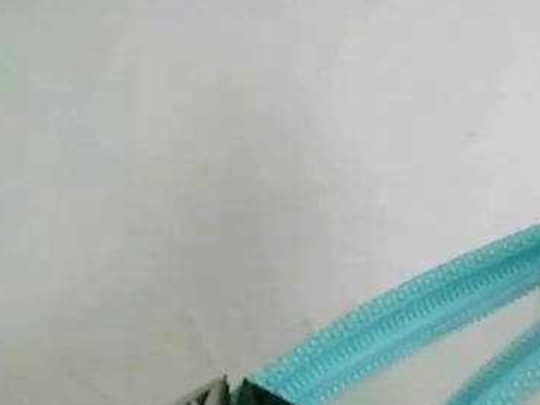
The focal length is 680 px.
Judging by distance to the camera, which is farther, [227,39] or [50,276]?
[227,39]

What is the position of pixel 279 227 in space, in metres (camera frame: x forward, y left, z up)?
(0.470, -0.007, -0.017)

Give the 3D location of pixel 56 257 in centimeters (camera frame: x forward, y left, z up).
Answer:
(46.8, 14.8, -3.8)

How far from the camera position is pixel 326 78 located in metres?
0.54

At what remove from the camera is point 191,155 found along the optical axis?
20.09 inches

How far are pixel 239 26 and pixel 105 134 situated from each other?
14.8cm

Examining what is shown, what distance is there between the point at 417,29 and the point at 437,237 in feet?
0.65

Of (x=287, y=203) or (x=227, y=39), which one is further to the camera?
(x=227, y=39)

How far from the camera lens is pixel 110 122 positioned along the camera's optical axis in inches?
20.98

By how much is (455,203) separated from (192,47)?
252 mm

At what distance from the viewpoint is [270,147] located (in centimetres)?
50.9

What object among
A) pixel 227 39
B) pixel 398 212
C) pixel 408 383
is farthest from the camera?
pixel 227 39

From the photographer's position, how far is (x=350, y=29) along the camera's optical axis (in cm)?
57.1

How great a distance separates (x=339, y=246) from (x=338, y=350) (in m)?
0.32

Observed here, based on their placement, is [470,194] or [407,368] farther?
[470,194]

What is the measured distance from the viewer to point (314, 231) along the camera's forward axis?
0.47 metres

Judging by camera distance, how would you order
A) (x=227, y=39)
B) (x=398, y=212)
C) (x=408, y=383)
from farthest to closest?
(x=227, y=39) → (x=398, y=212) → (x=408, y=383)

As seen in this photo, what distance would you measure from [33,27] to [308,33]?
235 millimetres

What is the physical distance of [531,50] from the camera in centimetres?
54.5

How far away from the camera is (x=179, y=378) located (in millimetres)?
412

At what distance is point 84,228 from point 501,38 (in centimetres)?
35.6

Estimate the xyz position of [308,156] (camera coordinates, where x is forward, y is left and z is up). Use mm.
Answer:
(502, -28, 33)

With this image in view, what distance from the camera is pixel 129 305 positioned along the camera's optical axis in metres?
0.44
